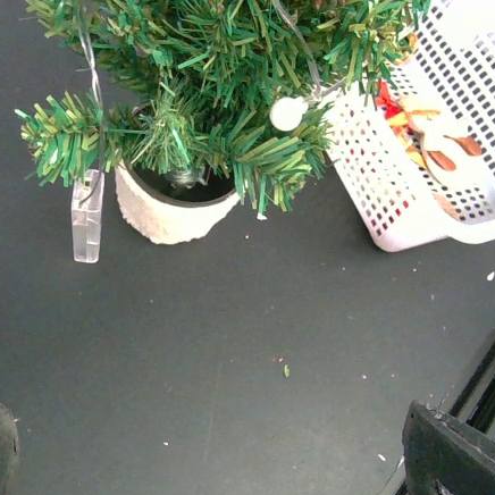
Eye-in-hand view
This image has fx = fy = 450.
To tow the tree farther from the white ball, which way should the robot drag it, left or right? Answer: left
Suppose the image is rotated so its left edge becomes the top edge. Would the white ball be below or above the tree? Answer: below
